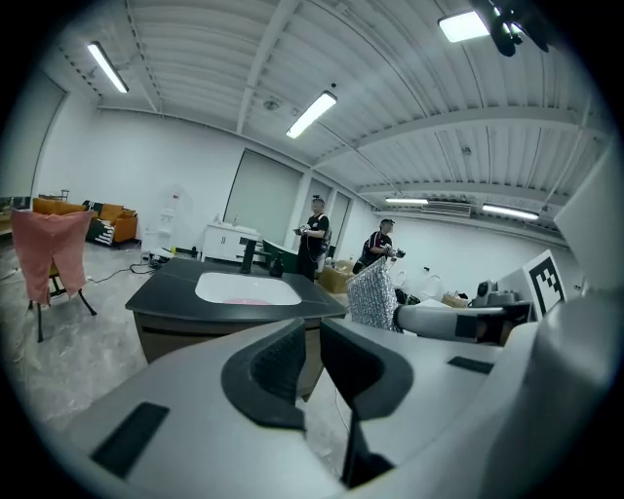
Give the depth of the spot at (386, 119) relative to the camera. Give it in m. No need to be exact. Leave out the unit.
1.5
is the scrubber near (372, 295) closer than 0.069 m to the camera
No
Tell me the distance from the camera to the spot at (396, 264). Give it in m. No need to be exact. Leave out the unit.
4.3
